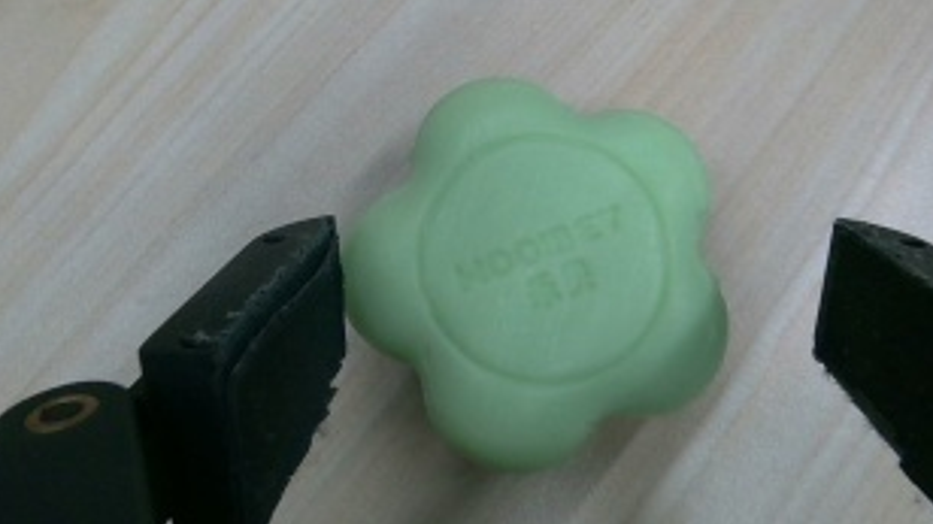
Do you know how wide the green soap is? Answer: 59 millimetres wide.
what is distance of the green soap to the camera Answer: Roughly 98 millimetres.
